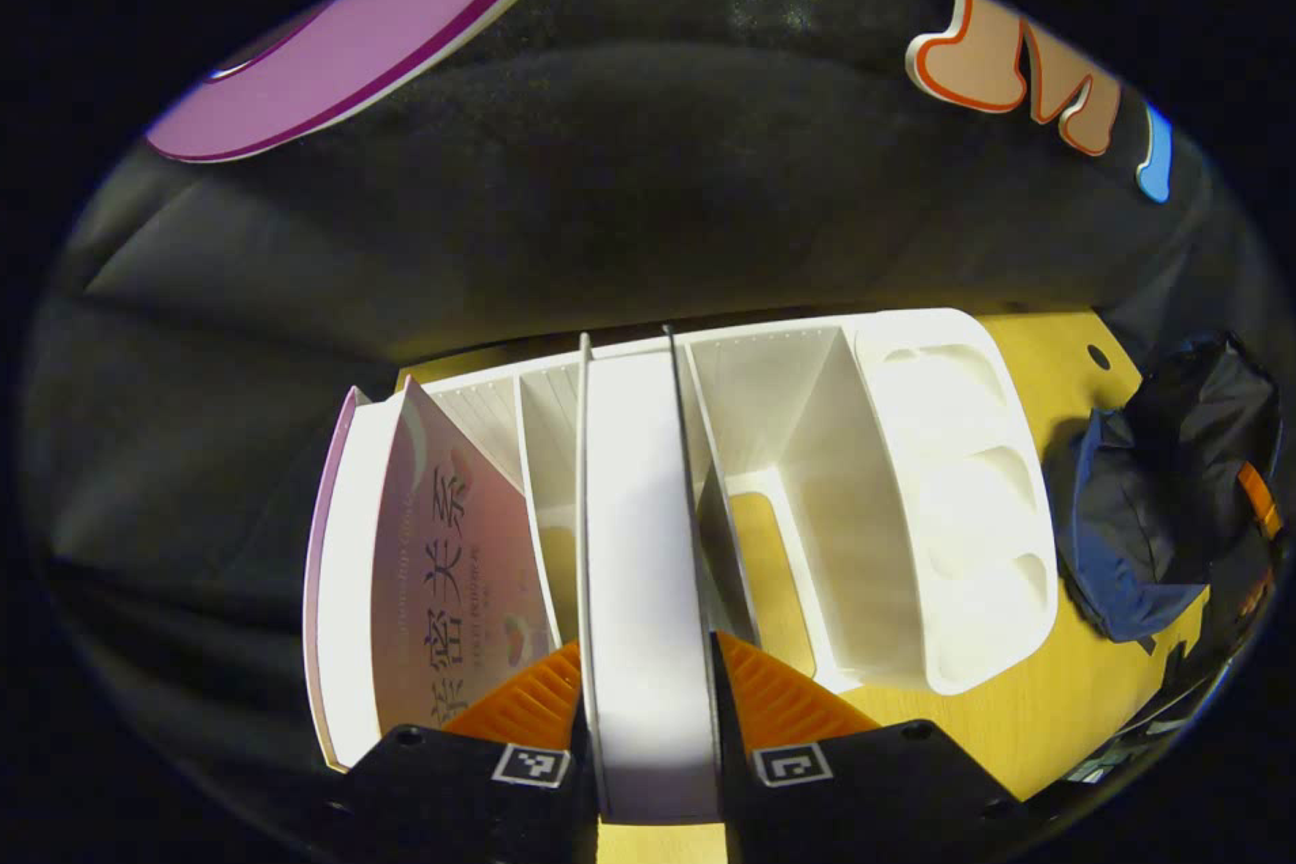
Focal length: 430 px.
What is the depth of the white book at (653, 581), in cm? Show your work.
True size ≈ 3.3 cm
Endpoints: (580, 588), (699, 578)
Size in the image = sqrt((699 - 580)^2 + (588 - 578)^2) = 119 px
Distance from the camera = focal length * true size / size in the image = 430 * 3.3 / 119 = 11.9 cm
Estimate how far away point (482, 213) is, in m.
0.203
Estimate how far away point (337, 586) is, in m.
0.095
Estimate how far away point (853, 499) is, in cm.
24.0
